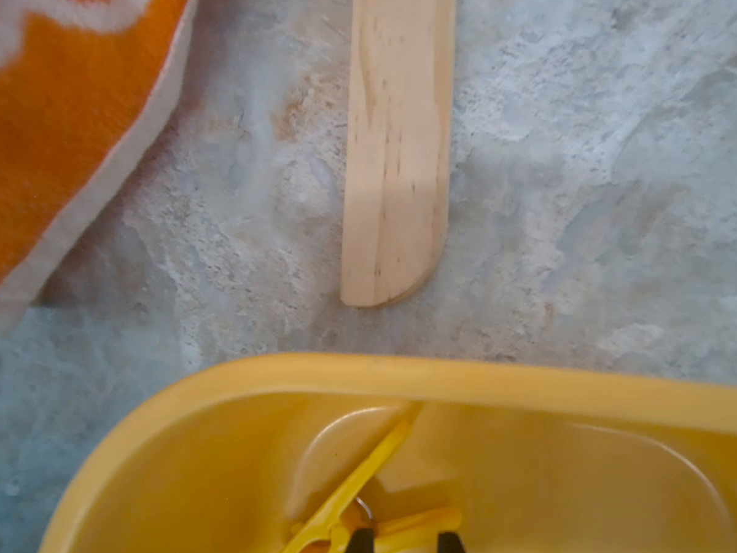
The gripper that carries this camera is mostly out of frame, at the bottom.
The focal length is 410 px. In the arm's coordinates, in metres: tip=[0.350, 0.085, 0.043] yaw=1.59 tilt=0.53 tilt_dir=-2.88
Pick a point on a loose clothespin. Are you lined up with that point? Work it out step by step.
Loose clothespin: at (341, 509)
Where the gripper would land: (434, 510)
Offset right in the picture ≈ -0.025 m
Offset up in the picture ≈ 0.000 m
Picture right, in the arm's axes = (cos(yaw), sin(yaw)) = (cos(1.59), sin(1.59)) = (-0.019, 1.000)
Picture up, in the arm's axes = (-sin(yaw), cos(yaw)) = (-1.000, -0.019)
Move = offset right × picture right + offset up × picture up = -0.025 × (-0.019, 1.000) + 0.000 × (-1.000, -0.019) = (0.000, -0.025) m
New position = tip + move = (0.350, 0.085) + (0.000, -0.025) = (0.350, 0.060) m
Distance to move = √(0.000² + (-0.025)²) = 0.025 m
Lined up (within 0.02 m)? 0.025 ≥ 0.02, so no
